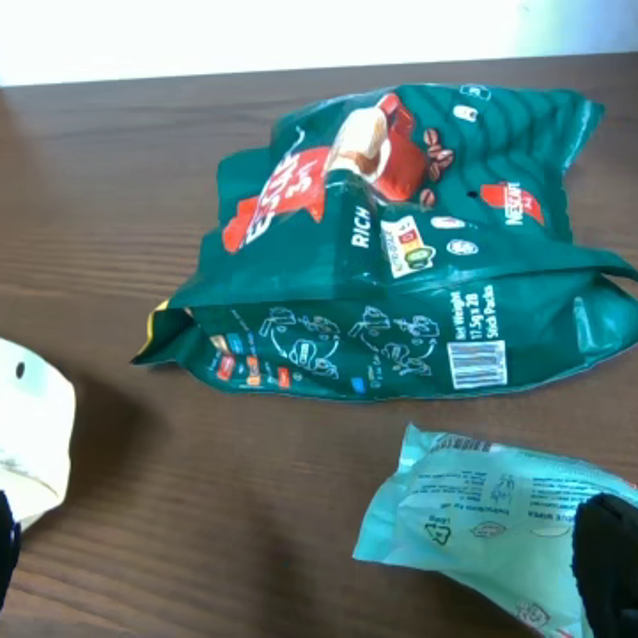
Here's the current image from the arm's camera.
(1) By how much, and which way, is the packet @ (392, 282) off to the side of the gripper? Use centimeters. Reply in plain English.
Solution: Should be 4.1 cm to the right.
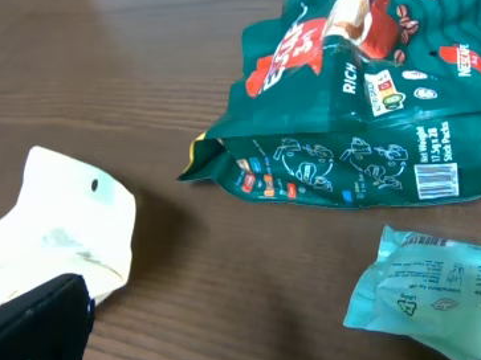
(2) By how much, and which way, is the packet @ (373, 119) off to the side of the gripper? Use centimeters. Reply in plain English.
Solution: Should be 4.1 cm to the right.
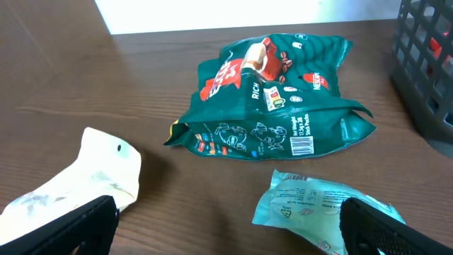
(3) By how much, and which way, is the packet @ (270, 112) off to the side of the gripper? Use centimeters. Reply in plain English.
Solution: Should be 4.2 cm to the right.
